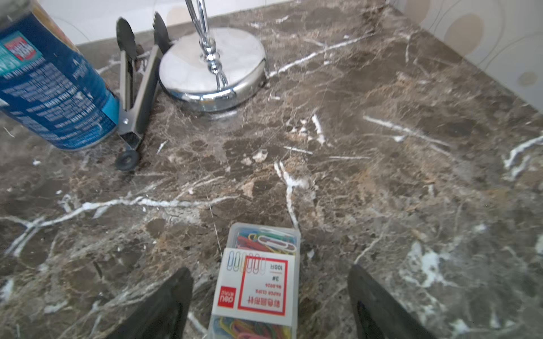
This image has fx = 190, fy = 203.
the tin can offset from gripper (L/R): Left: 19.3 centimetres.
the tin can offset from the gripper tips along pointing direction: 11.4 centimetres.
gripper line to the tin can, vertical (wrist cam): Up: 6.7 centimetres.
